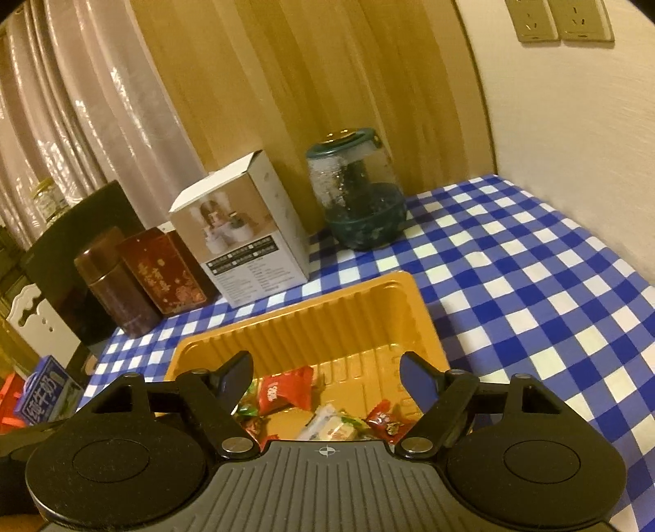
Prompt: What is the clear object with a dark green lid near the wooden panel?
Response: It is a see-through jar or container with a dark green lid and base.

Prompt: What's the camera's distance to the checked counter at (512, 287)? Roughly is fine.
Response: 29 cm

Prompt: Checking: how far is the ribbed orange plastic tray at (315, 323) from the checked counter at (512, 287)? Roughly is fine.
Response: 22 cm

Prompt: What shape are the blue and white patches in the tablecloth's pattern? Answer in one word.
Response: Square

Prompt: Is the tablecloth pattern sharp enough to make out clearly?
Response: Yes, it is clear

